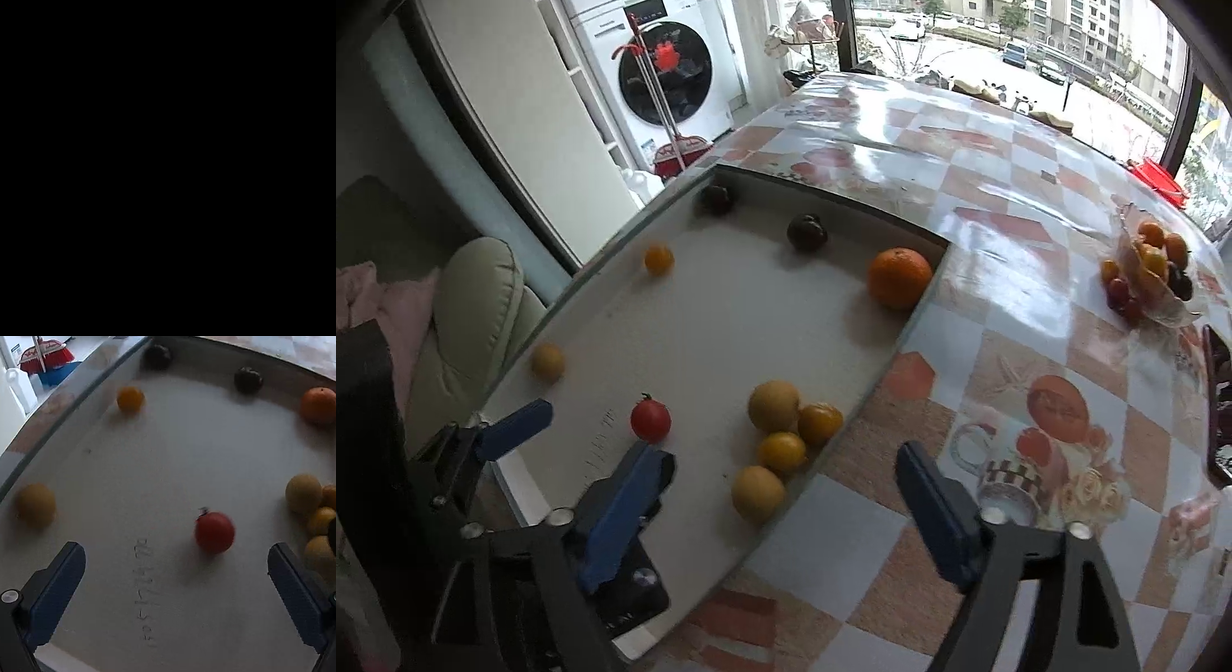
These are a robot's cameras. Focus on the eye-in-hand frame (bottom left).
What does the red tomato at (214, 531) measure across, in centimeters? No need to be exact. About 2 cm
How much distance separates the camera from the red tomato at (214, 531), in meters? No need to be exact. About 0.13 m
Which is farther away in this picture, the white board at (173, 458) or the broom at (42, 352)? The broom
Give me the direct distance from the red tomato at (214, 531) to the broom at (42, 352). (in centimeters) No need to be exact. About 124 cm
